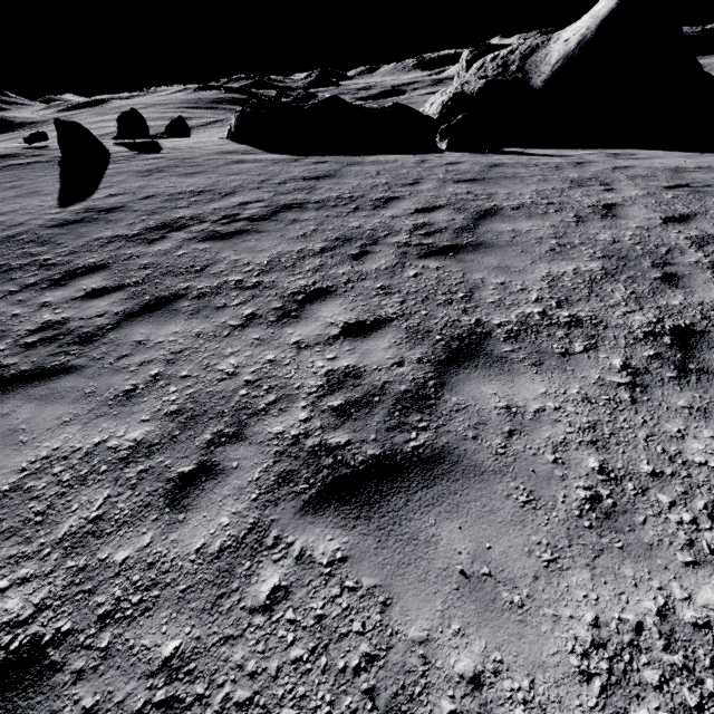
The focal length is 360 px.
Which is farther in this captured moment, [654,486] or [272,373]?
[272,373]

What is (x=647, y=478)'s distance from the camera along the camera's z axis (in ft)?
8.17

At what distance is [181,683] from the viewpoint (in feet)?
6.06

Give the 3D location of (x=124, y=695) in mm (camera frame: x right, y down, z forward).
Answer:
(-1190, 1732, 1826)

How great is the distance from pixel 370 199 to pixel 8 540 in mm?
7669

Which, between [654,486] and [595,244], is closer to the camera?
[654,486]

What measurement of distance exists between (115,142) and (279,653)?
2447 centimetres

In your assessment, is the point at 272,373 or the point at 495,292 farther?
the point at 495,292

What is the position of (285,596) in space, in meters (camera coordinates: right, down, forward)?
(-0.43, 1.42, 2.11)

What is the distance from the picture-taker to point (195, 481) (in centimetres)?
276

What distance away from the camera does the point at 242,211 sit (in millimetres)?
7832

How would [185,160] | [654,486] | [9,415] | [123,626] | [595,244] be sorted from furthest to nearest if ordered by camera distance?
[185,160], [595,244], [9,415], [654,486], [123,626]

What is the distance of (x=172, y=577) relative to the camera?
2.24 meters

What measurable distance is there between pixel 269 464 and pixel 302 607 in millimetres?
1038

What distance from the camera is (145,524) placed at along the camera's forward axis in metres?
2.52

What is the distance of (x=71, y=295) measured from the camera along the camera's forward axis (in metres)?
5.34

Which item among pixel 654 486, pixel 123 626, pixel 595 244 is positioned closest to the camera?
pixel 123 626

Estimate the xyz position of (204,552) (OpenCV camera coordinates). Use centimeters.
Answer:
(-100, 128, 234)

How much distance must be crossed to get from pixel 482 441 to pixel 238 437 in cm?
202

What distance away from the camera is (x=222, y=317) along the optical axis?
456 centimetres

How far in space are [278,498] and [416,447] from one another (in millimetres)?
1114

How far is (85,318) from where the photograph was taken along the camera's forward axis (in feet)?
15.7

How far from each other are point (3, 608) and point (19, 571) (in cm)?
21
